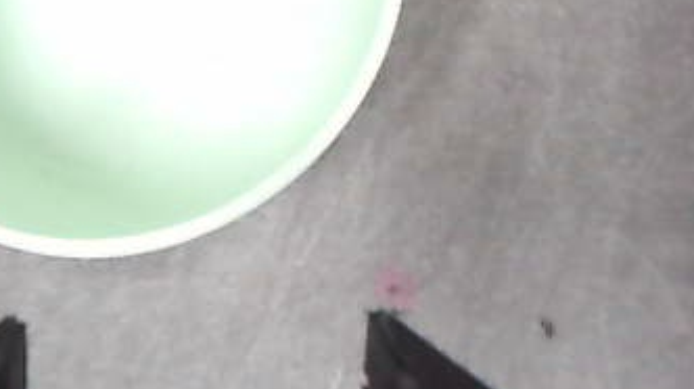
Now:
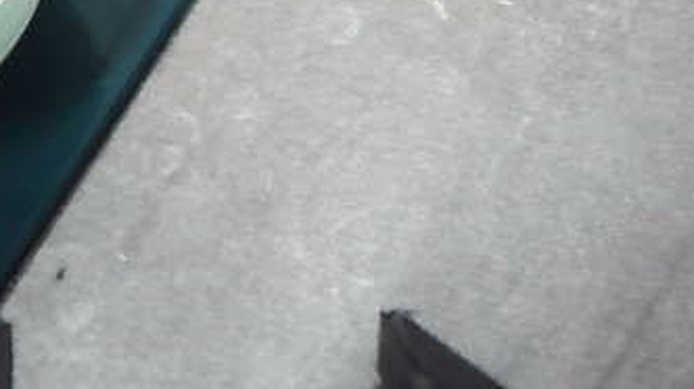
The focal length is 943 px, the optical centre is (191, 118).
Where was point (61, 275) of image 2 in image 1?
out of view
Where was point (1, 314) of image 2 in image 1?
out of view
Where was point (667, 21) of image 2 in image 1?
out of view
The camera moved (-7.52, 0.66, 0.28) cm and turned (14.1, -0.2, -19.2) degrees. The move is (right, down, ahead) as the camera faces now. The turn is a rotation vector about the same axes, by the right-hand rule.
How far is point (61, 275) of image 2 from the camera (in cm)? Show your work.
In image 1: out of view, so can't triangulate
Depth ≈ 26.2 cm
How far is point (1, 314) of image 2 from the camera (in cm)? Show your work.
In image 1: out of view, so can't triangulate
Depth ≈ 25.7 cm
